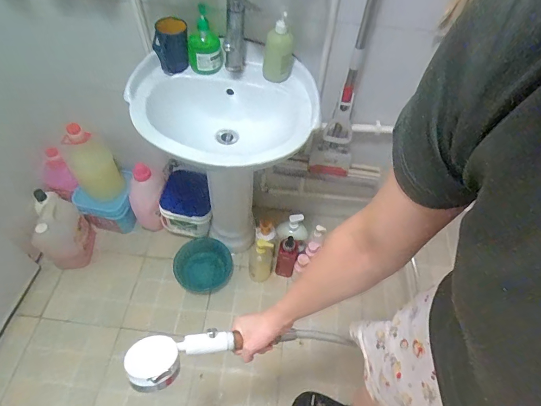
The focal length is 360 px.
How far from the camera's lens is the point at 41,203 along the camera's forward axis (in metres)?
1.275

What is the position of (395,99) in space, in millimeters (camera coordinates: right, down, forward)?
(396, -326, 1129)

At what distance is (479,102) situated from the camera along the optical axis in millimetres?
324

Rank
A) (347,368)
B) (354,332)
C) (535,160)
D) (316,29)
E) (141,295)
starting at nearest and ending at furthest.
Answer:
(535,160), (354,332), (316,29), (347,368), (141,295)

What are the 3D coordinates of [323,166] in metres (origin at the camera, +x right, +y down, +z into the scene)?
(0.187, -0.129, 1.266)

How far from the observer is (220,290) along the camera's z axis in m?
1.393

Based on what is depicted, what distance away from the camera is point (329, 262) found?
1.591 feet

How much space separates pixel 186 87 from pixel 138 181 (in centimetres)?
52.6

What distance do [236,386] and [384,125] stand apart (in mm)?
1011

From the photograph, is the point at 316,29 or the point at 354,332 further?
the point at 316,29

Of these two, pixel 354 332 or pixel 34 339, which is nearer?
pixel 354 332

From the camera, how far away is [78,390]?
1167 millimetres

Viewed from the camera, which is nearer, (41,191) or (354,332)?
(354,332)

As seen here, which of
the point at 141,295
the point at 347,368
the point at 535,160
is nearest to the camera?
the point at 535,160

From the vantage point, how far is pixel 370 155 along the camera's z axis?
123.9cm

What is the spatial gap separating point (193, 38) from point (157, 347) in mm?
735

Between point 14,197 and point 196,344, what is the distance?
1.008m

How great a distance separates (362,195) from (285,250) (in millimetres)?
390

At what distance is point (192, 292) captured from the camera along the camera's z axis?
4.486 feet

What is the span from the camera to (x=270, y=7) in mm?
898

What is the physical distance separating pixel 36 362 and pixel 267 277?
83.9 centimetres

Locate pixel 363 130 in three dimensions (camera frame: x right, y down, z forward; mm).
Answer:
(305, -238, 1172)

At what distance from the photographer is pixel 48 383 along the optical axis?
3.835ft
